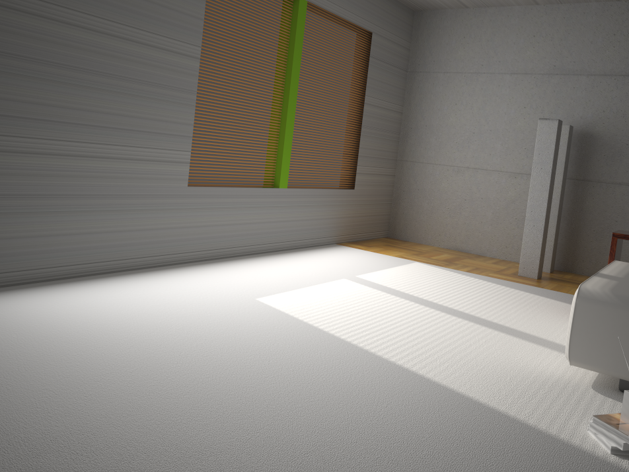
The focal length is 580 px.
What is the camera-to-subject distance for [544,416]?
2723mm

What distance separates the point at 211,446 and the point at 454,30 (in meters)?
6.71

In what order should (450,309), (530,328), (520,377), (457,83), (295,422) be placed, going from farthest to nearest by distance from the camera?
(457,83)
(450,309)
(530,328)
(520,377)
(295,422)

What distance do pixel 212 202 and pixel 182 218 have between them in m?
0.36

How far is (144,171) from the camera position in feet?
14.8

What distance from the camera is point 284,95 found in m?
5.86

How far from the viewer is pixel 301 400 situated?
2.60 metres

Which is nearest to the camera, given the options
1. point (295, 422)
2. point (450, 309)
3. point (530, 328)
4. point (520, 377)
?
point (295, 422)

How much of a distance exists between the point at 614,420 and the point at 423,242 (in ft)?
17.8

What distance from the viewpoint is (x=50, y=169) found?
3863 millimetres

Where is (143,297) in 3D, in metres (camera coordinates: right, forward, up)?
(-1.13, 3.90, -0.40)

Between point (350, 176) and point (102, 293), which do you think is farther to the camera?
point (350, 176)

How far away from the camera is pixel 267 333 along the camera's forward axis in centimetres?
345

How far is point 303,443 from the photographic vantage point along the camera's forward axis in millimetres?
2236

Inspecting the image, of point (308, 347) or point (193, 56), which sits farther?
point (193, 56)

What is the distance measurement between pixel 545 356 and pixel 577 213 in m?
3.75

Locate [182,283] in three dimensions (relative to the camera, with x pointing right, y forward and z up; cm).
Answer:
(-97, 436, -35)

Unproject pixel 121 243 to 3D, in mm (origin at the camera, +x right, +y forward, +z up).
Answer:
(-1463, 4461, -55)

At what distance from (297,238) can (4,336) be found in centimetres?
373

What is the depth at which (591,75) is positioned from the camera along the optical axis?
6611mm

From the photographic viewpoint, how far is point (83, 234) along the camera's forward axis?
417 cm

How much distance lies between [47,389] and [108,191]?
2109 mm

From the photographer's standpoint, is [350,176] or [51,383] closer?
[51,383]
